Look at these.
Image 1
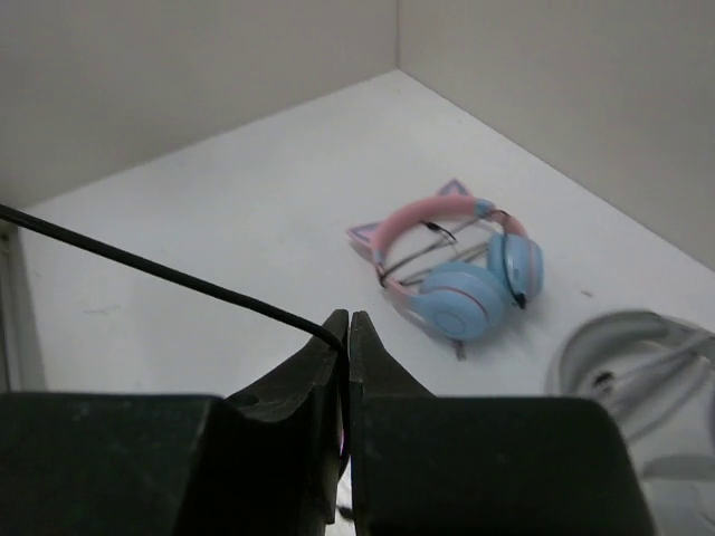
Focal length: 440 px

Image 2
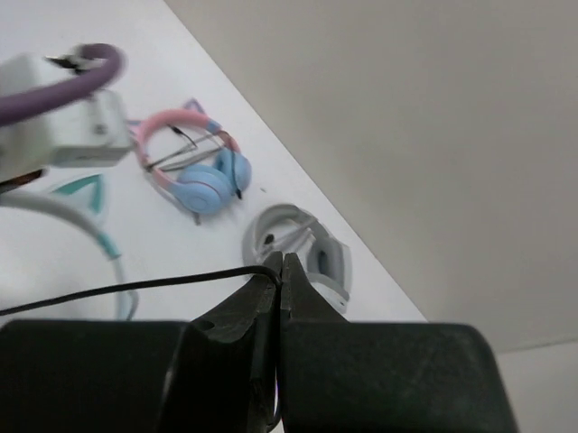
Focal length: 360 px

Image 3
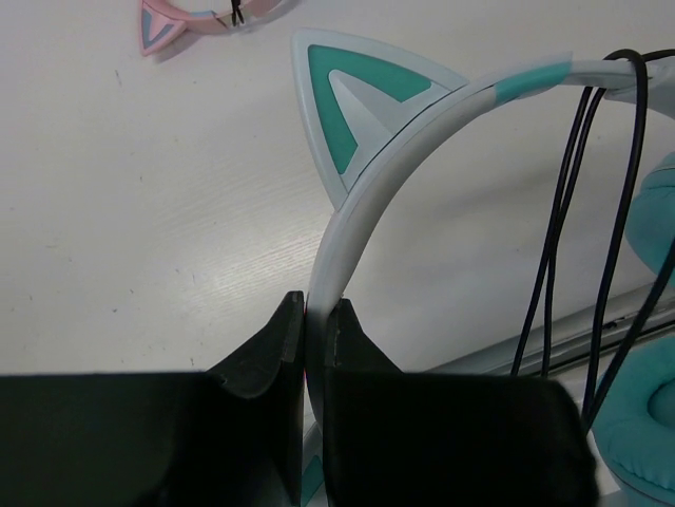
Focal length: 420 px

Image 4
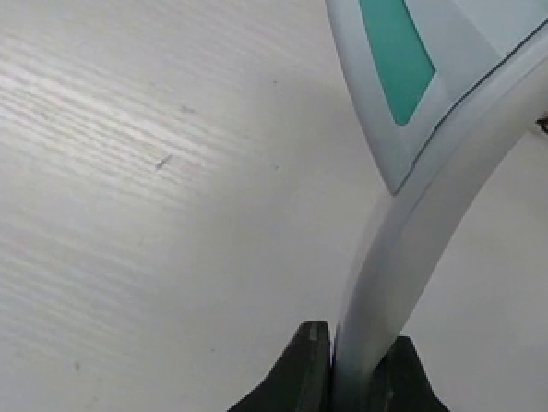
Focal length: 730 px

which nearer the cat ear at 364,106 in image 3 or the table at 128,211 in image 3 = The cat ear.
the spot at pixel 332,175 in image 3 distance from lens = 4.7 inches.
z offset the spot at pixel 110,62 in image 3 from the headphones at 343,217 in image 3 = 11.2 inches.
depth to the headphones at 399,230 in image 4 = 4.5 inches.
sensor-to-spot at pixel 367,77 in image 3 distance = 4.6 inches.
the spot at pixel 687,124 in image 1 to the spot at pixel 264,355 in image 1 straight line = 20.1 inches.
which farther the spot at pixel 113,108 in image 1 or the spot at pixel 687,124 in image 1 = The spot at pixel 113,108 in image 1.
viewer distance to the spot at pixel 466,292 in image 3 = 14.7 inches.
